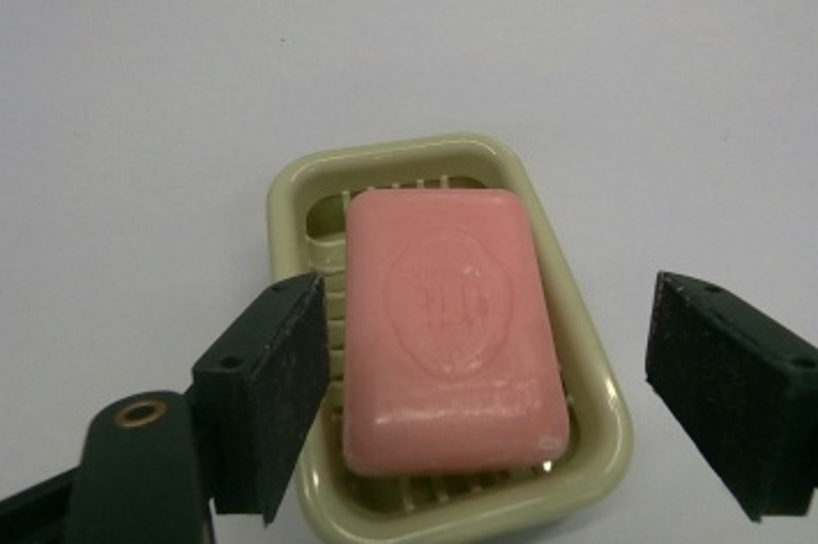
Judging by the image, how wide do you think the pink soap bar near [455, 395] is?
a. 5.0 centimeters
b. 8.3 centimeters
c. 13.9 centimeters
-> a
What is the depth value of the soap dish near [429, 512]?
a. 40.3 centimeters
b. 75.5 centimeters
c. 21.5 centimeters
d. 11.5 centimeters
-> d
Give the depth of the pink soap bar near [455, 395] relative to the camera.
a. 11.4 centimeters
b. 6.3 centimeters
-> a
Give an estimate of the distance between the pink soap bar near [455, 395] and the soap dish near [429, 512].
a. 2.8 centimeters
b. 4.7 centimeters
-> a
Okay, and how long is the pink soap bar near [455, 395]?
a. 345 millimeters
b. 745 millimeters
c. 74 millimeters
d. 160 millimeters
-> c
